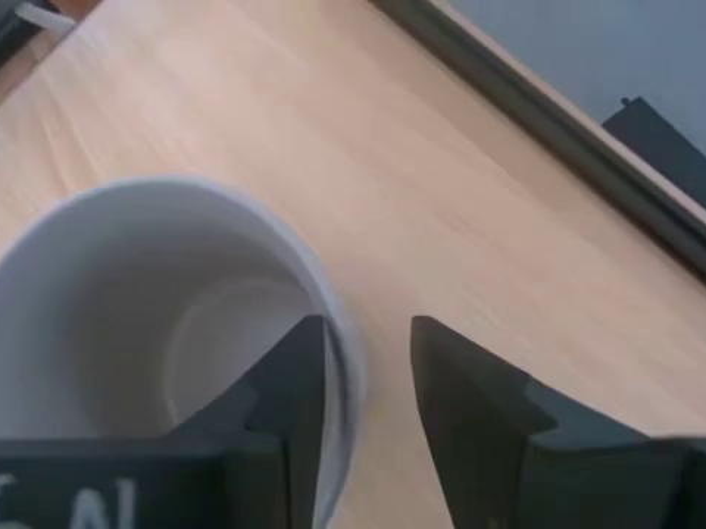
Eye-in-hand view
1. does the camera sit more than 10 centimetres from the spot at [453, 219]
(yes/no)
yes
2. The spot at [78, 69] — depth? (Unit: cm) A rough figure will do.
23
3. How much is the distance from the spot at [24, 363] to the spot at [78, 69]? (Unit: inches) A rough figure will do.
7
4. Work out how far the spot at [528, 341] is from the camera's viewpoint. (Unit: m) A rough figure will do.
0.18
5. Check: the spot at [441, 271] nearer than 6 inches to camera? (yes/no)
no
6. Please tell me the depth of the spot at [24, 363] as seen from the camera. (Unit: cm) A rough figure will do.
13
